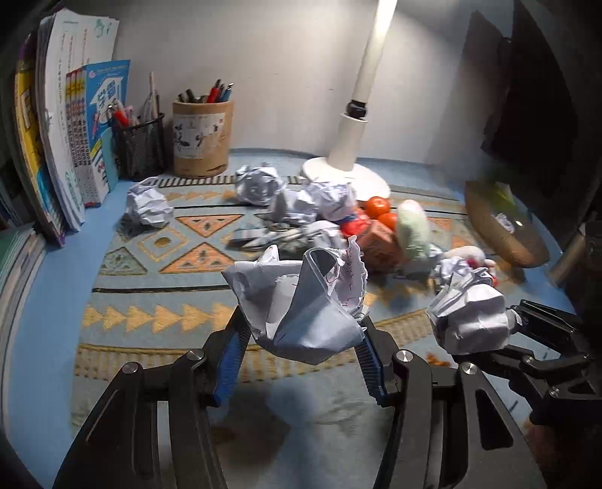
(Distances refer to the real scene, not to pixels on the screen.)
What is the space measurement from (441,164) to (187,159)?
2.033 feet

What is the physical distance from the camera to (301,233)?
222 mm

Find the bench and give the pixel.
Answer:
[49,301]

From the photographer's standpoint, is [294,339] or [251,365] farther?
[251,365]

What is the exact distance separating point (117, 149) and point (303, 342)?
0.407m

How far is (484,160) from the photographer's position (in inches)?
21.01

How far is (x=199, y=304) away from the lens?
0.603ft

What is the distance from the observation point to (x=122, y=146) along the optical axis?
0.870 feet

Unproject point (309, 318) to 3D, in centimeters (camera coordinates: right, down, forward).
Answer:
(0.4, 2.5, 8.2)

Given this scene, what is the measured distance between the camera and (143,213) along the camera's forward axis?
211mm

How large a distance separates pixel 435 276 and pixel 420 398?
24.5 cm

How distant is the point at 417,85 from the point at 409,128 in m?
0.112

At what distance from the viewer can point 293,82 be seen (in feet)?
1.087

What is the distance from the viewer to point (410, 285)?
24.4cm

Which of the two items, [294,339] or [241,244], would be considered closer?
[294,339]

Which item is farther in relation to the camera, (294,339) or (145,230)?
(145,230)

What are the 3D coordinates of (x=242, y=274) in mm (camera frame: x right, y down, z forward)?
(-25, 10, 99)

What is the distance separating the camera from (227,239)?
0.245m

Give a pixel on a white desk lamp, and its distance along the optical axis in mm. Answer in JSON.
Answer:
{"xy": [354, 124], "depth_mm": 337}
